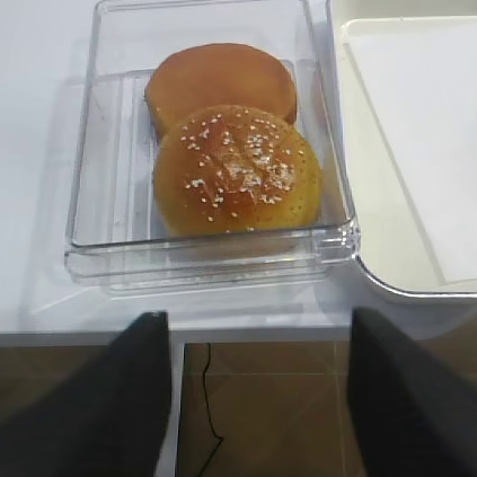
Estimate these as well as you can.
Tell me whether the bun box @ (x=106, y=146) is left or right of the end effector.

left

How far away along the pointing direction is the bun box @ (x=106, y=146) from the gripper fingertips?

roughly 24.4 centimeters

